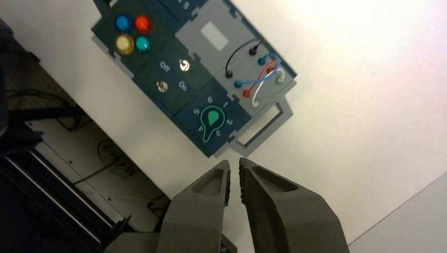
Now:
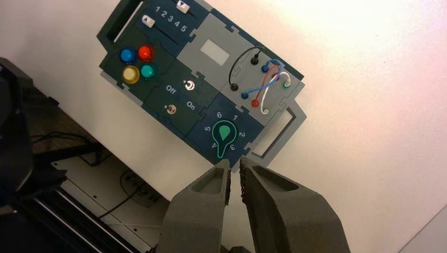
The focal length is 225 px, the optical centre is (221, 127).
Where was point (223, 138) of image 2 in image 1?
[210, 123]
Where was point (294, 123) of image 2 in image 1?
[281, 118]
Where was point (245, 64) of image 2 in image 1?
[243, 53]
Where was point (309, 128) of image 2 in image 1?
[293, 124]
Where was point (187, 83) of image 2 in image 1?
[182, 63]
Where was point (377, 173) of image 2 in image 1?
[345, 174]
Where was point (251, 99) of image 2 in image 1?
[243, 89]
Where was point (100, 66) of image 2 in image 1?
[92, 29]
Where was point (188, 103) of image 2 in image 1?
[181, 83]
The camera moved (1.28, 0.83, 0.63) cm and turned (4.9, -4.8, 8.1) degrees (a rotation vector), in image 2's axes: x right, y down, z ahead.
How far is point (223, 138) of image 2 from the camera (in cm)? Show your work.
Match in image 1: (210, 123)
Lens distortion: small
Corrected for the turn = (210, 123) rotated by (-4.9, 4.8, -8.1) degrees = (230, 142)
Shift in x = 230 - 223 = 7 px, too small to triangulate
Estimated depth ≈ 38.2 cm
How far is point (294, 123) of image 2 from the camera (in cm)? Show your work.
Match in image 1: (281, 118)
Lens distortion: small
Corrected for the turn = (281, 118) rotated by (-4.9, 4.8, -8.1) degrees = (301, 127)
Shift in x = 301 - 294 = 7 px, too small to triangulate
Estimated depth ≈ 38.9 cm
